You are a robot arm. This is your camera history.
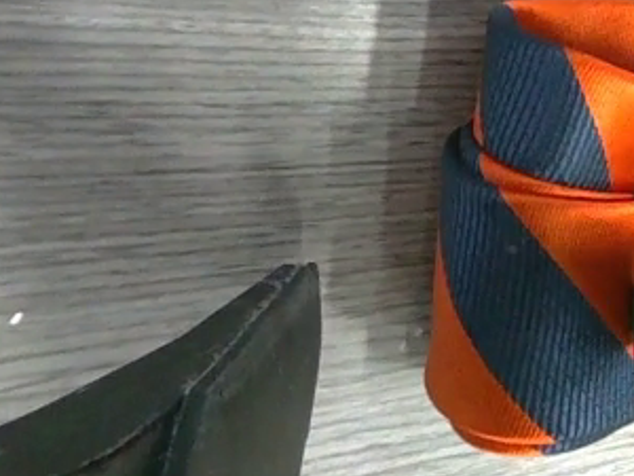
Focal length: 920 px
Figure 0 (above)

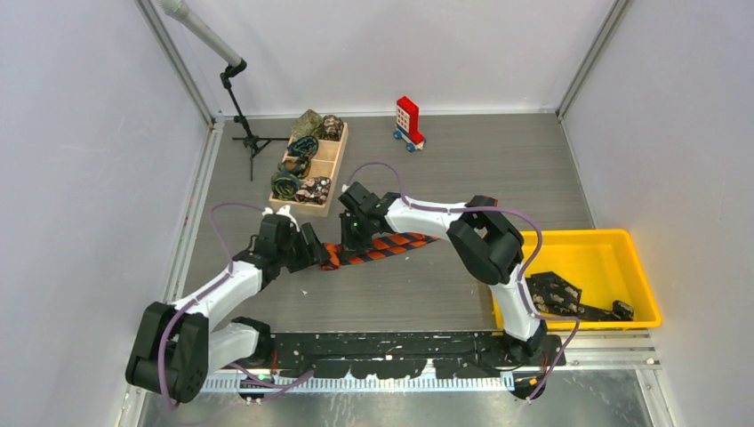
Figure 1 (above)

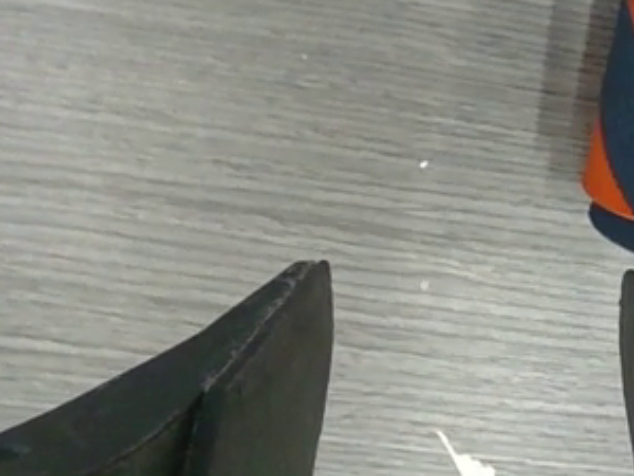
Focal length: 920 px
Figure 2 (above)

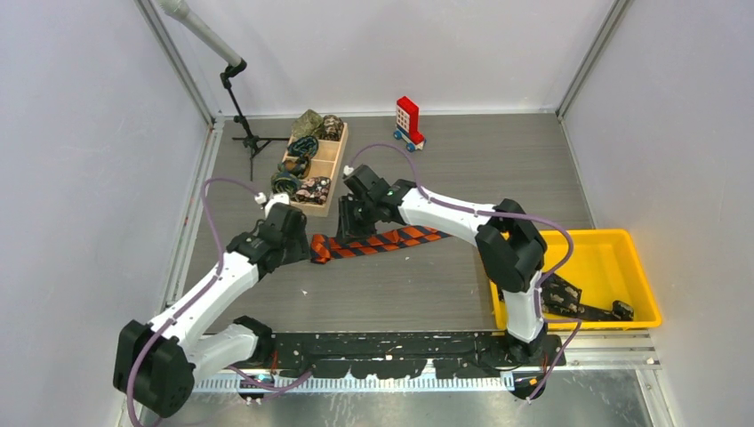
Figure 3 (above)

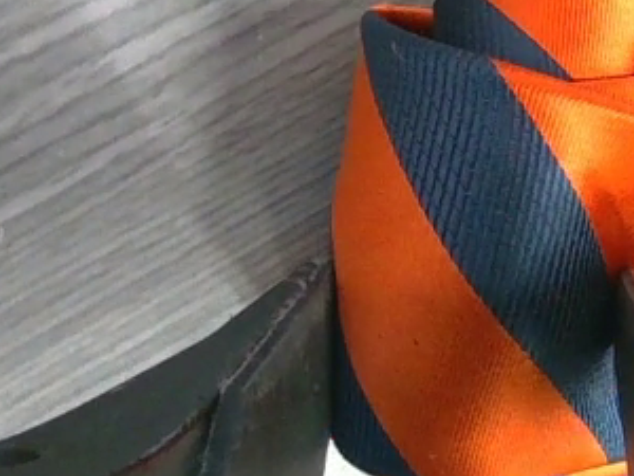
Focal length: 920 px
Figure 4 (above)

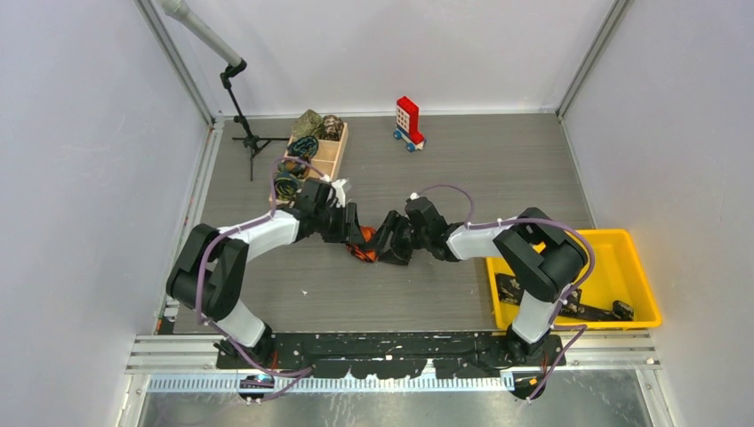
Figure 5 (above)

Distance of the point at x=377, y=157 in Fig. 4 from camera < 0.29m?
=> yep
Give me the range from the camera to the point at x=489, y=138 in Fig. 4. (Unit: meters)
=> 0.117m
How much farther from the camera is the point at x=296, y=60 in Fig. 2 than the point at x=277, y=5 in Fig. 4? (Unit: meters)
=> 0.060m
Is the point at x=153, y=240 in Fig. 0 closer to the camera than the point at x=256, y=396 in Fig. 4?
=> nope
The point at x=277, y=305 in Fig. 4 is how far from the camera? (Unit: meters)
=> 0.124m
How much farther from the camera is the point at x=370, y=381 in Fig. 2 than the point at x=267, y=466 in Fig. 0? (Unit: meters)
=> 0.113m
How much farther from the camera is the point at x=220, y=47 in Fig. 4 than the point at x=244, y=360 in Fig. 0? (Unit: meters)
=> 0.040m
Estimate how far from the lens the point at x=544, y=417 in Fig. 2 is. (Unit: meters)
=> 0.232m
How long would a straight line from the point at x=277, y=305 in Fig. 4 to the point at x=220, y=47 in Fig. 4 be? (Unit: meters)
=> 0.047m
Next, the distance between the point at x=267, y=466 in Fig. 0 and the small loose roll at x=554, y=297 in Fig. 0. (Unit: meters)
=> 0.052m
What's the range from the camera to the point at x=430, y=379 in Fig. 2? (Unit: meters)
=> 0.232m
